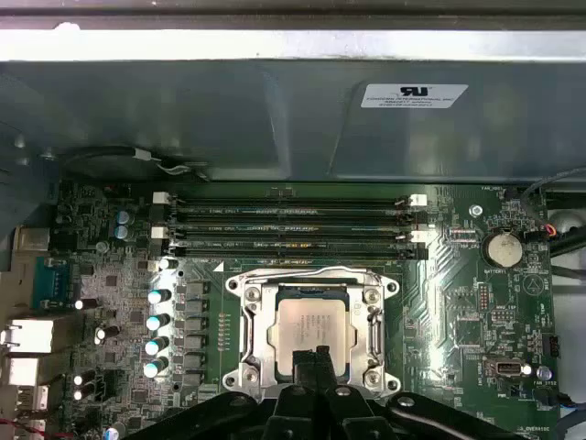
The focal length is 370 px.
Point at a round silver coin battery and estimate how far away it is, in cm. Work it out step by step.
Position in the image: (503, 247)
Edge pixels: (485, 250), (522, 250)
Size in pixels = 522 - 485 = 37 px
Actual size ≈ 2.2 cm
Depth = focal length × actual size / size in pixels = 370 × 2.2 / 37 = 22.0 cm
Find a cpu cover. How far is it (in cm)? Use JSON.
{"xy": [253, 321], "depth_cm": 21.0}
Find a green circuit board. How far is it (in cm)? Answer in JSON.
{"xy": [440, 294], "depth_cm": 21.5}
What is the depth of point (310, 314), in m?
0.21
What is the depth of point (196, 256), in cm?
21.8
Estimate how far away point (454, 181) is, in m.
0.23
